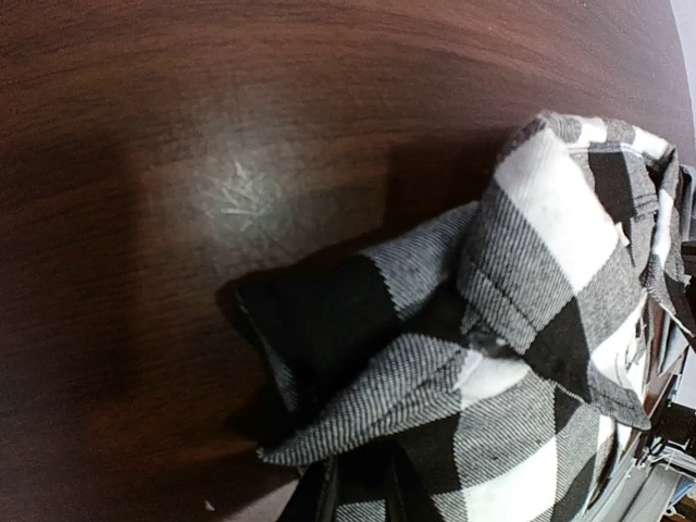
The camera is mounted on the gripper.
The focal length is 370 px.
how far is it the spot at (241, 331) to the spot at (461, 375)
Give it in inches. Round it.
2 inches.
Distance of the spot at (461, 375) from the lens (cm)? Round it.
8 centimetres.
